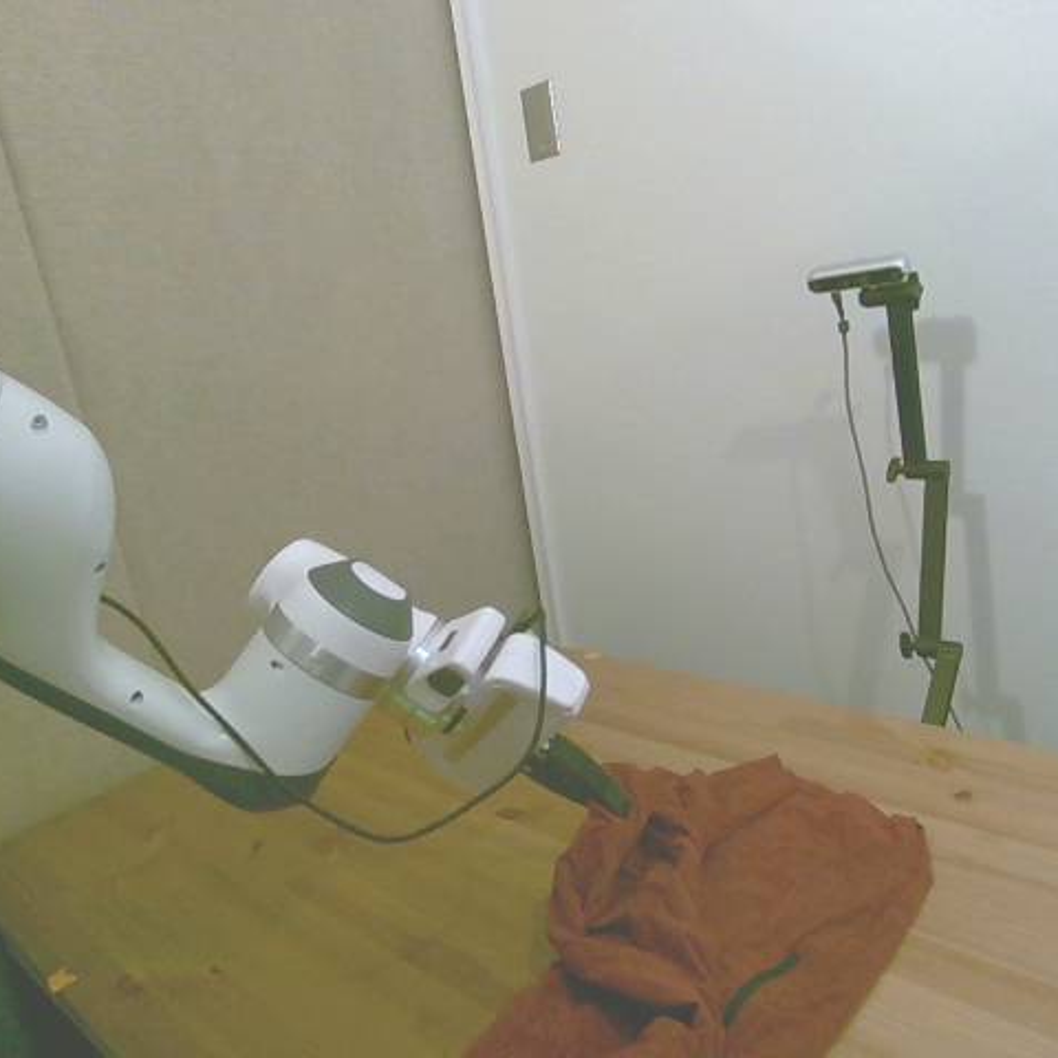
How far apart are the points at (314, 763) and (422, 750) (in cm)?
17.6
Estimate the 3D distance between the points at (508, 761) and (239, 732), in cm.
22.7
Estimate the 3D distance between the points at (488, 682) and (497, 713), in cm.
5.1
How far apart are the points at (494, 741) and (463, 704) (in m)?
0.055
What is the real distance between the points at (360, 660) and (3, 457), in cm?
23.8
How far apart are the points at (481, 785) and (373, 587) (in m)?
0.248
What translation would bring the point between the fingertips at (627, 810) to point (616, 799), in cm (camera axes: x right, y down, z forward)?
-1.0, -1.3, -1.0
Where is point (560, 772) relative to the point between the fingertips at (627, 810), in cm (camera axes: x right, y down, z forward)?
-5.5, -3.7, -1.9
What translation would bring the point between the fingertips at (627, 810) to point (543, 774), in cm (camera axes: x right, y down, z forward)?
-7.0, -3.2, -0.7
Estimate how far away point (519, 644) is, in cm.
64.5
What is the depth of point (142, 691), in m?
0.517
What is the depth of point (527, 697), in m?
0.640
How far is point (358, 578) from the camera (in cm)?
58.4
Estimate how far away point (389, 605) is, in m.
0.583
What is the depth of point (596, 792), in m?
0.698
